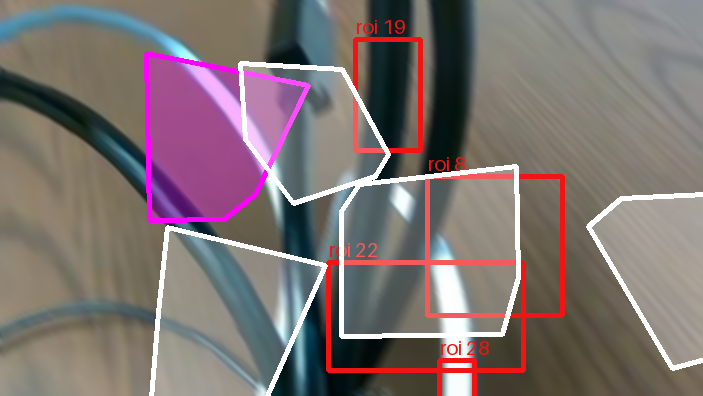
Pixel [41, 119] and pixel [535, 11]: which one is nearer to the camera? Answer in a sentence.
Of pixel [41, 119] and pixel [535, 11], nearest the camera position is pixel [41, 119].
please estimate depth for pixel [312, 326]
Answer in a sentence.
The z-distance from the camera to pixel [312, 326] is 4 in.
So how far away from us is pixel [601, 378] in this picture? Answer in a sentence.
The distance between the camera and pixel [601, 378] comes out to 12 in.
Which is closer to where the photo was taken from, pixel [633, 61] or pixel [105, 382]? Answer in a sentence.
Depth-wise, of pixel [633, 61] and pixel [105, 382], the nearer is pixel [105, 382].
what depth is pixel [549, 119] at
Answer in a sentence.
The range from the camera to pixel [549, 119] is 17 in.
